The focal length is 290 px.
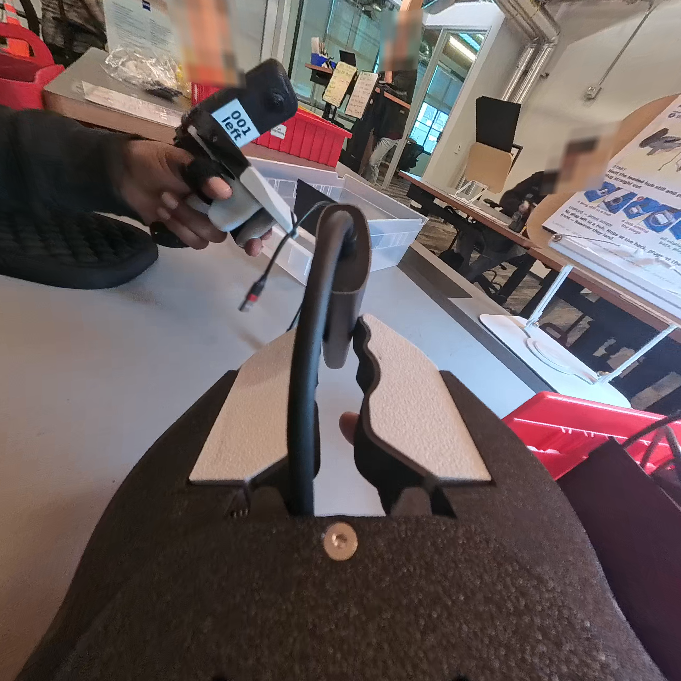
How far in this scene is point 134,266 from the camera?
0.292 meters

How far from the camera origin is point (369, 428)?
74mm

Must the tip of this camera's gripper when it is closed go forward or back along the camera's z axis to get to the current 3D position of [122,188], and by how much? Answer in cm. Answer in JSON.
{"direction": "forward", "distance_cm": 12.1}

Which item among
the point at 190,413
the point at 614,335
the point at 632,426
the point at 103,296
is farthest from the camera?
the point at 614,335

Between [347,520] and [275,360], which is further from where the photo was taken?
[275,360]

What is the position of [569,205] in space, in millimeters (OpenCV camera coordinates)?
(345, -204, 431)

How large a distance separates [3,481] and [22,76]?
1134 millimetres

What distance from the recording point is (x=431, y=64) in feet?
15.219

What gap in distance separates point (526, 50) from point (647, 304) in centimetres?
580.4

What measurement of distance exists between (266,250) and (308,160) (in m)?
0.591

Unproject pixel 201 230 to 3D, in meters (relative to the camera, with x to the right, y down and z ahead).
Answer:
(-0.130, -0.103, 0.266)

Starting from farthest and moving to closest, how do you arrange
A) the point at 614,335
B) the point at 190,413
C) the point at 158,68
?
1. the point at 614,335
2. the point at 158,68
3. the point at 190,413

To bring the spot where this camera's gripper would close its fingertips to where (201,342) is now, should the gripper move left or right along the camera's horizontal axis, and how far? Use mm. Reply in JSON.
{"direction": "left", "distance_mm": 126}

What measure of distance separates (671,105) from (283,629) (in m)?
0.663

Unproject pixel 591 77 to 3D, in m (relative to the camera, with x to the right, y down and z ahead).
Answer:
(3.083, -3.231, 3.510)

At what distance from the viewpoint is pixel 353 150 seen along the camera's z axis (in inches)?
128.89

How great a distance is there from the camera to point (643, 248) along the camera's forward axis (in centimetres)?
36.4

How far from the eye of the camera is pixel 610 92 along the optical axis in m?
3.365

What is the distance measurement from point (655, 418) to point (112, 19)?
1.693m

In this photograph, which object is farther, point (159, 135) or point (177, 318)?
point (159, 135)

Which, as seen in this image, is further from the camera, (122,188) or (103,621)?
(122,188)

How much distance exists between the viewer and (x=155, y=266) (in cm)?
32.3

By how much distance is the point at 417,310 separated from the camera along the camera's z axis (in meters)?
0.460

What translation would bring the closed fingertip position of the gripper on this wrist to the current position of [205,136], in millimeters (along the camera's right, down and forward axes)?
(-106, -153, 81)

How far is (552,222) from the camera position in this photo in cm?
43.8

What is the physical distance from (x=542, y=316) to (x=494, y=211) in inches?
36.39

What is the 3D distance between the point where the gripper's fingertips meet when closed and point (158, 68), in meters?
1.115
